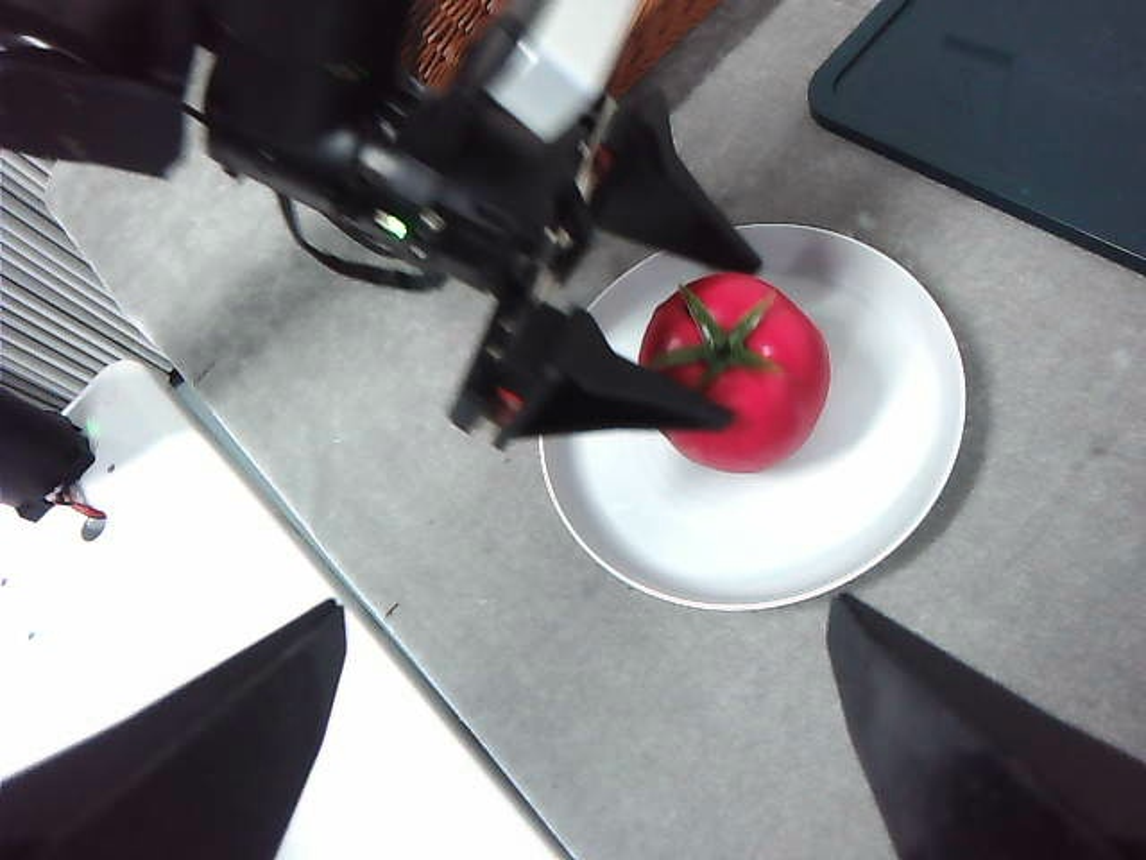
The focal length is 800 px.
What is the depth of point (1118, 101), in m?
0.363
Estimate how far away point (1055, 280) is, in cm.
34.6
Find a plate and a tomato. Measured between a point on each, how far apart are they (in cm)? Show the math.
Plate: at (860, 504), depth ≈ 33.4 cm
Tomato: at (735, 371), depth ≈ 29.7 cm
Gap in the image plane ≈ 7.8 cm
Depth gap = 33.4 − 29.7 = 3.7 cm
Distance = √(gap in the image plane² + depth gap²) = √(7.8² + 3.7²) = 8.6 cm
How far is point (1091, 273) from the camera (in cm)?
34.2
